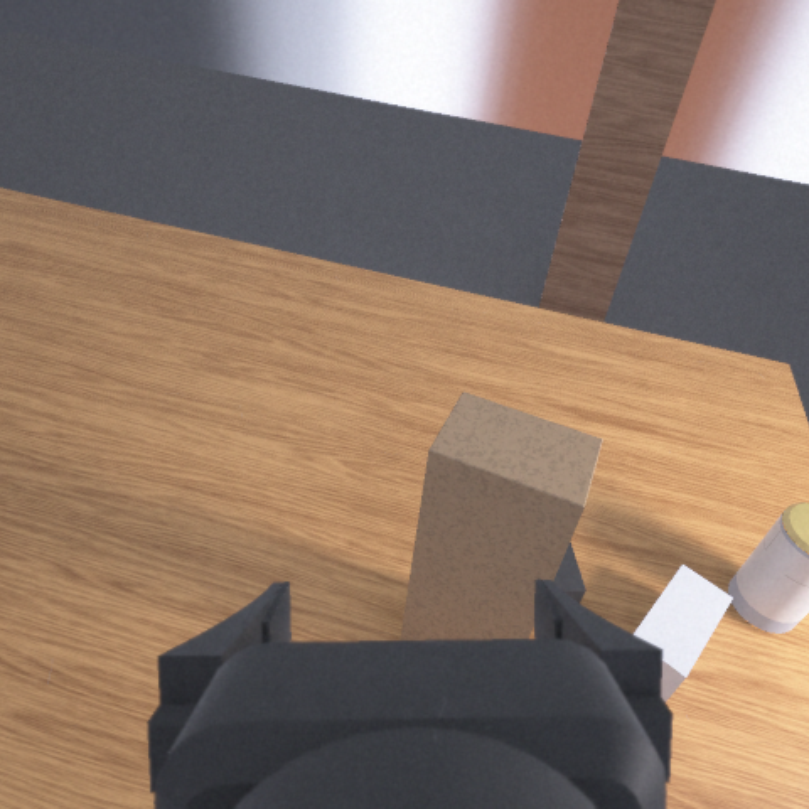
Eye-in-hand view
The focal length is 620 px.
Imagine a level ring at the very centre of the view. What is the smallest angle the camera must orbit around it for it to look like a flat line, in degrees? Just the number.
42
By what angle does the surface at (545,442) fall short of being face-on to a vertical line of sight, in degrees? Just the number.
0
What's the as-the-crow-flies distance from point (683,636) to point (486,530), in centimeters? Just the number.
24.0
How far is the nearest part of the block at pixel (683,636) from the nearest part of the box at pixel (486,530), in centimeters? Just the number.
8.2
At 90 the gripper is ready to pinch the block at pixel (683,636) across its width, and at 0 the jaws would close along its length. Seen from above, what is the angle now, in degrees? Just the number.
47
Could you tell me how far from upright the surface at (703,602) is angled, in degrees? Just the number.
90
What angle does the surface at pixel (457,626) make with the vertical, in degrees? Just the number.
0
